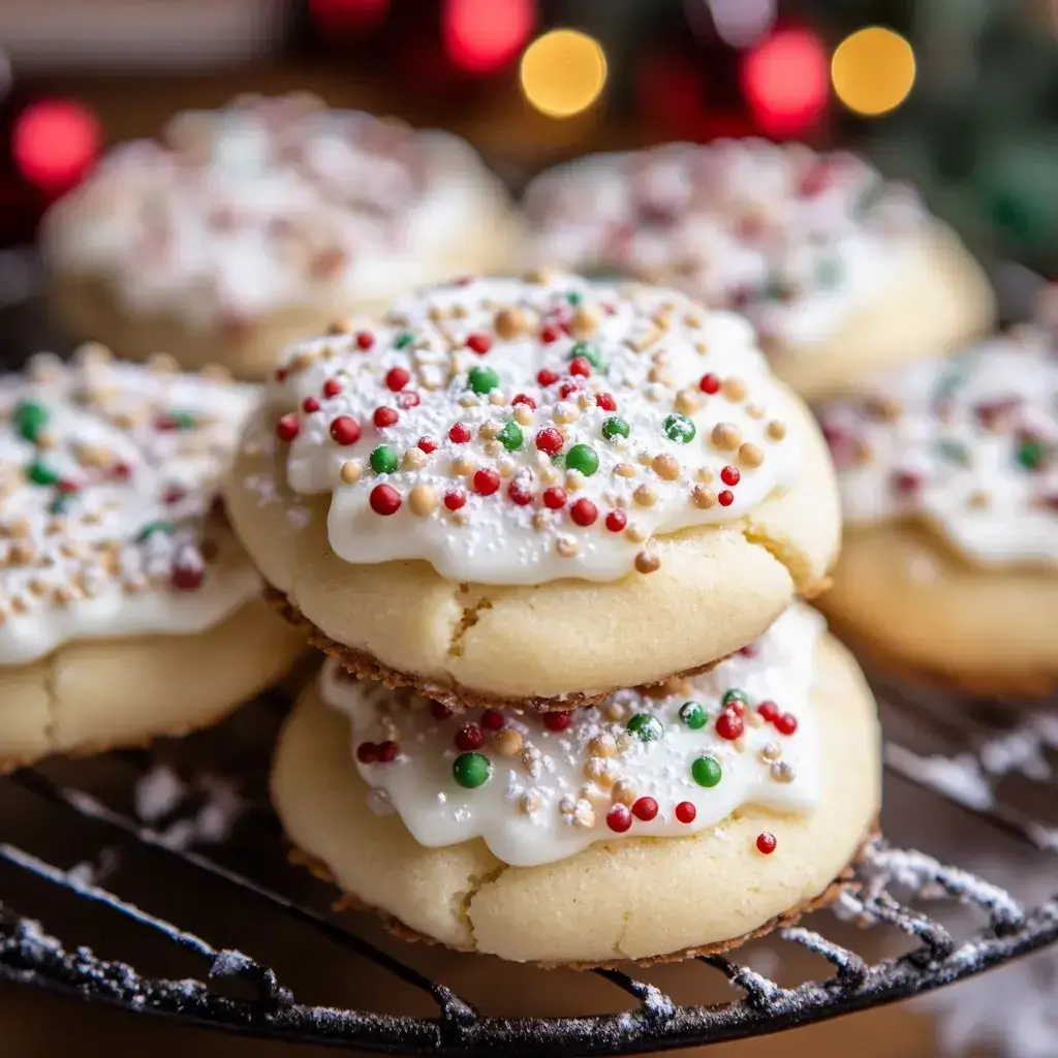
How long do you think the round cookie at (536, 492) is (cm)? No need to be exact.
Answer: around 6 cm
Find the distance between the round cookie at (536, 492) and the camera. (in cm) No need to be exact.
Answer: around 20 cm
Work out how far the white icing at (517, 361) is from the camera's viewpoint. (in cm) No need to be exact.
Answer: around 21 cm
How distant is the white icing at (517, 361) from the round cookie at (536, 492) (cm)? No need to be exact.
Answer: around 2 cm
